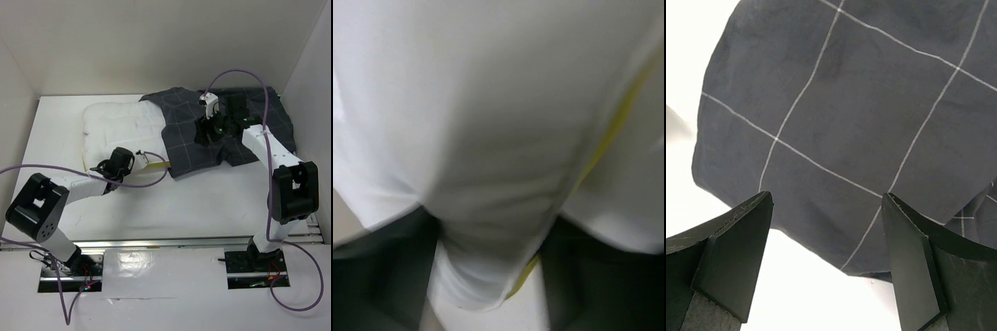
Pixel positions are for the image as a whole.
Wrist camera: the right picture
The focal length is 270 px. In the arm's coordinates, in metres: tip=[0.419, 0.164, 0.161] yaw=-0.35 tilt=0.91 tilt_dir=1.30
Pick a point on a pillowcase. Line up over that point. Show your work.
Pillowcase: at (886, 103)
Going straight down, the gripper lands at: (834, 191)
Gap right in the picture ~ 0.036 m
Gap up in the picture ~ 0.062 m
Picture right, in the arm's axes = (cos(yaw), sin(yaw)) = (cos(-0.35), sin(-0.35)) = (0.939, -0.343)
Picture up, in the arm's axes = (-sin(yaw), cos(yaw)) = (0.343, 0.939)
Move = gap right * picture right + gap up * picture up = 0.036 * (0.939, -0.343) + 0.062 * (0.343, 0.939) = (0.055, 0.046) m
Target = tip + move = (0.419, 0.164) + (0.055, 0.046) = (0.474, 0.210) m
Length of the move = sqrt(0.055**2 + 0.046**2) = 0.072 m
Lined up before moving (within 0.02 m)? 0.072 >= 0.02, so no
